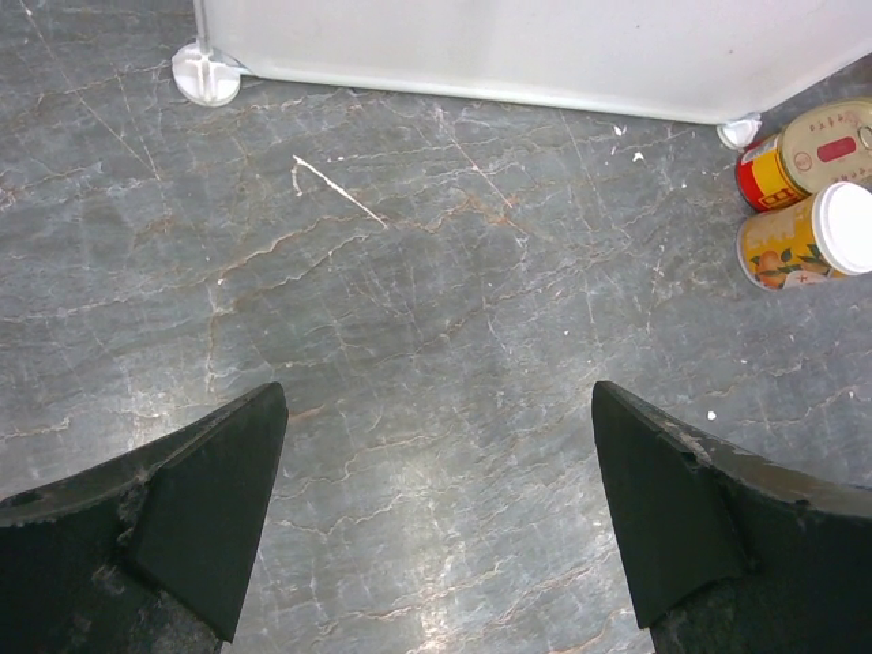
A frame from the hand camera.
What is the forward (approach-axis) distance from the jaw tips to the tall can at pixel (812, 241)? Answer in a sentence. The along-axis distance from the fingertips to the tall can at pixel (812, 241) works out to 19.6 cm.
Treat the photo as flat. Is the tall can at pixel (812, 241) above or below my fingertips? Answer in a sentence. In the photo, the tall can at pixel (812, 241) is above the fingertips.
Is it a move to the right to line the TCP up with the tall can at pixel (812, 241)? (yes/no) Yes
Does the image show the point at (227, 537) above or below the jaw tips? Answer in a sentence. The point at (227, 537) appears below the jaw tips in the image.
